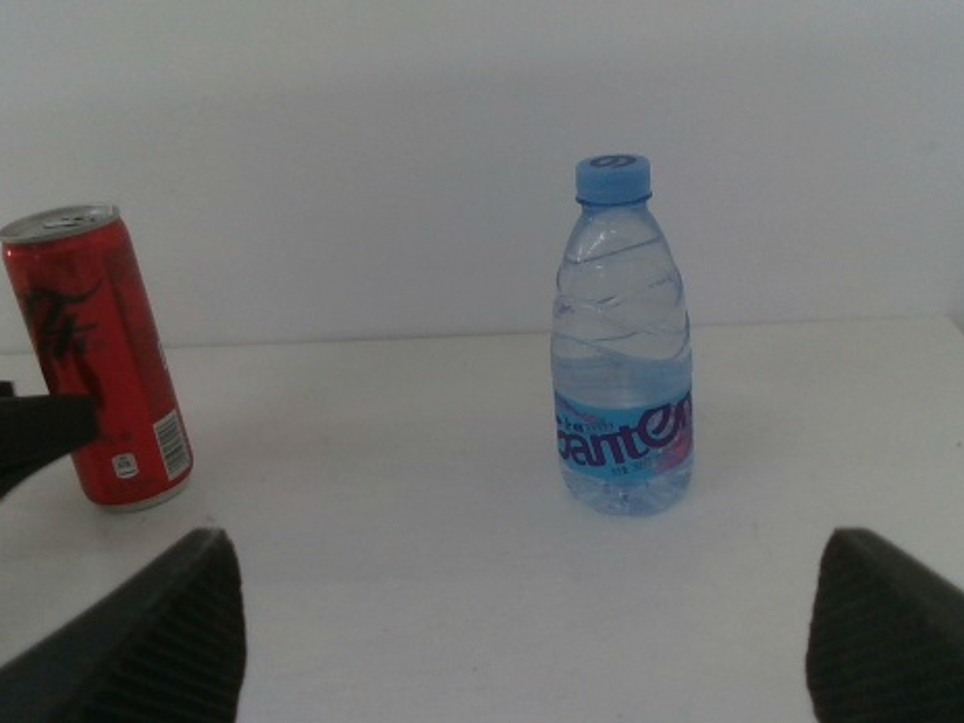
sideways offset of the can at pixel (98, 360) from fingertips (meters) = left 0.186
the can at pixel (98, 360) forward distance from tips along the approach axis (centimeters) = 31.2
